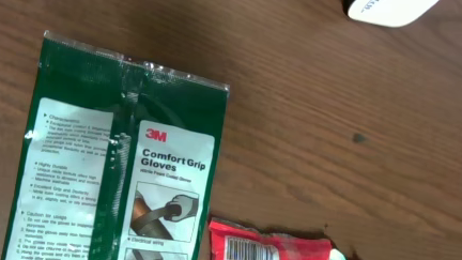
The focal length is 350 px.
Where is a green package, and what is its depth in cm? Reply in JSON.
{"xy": [125, 125], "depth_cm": 25.3}
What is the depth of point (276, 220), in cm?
30.8
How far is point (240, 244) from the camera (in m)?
0.27
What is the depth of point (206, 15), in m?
0.30
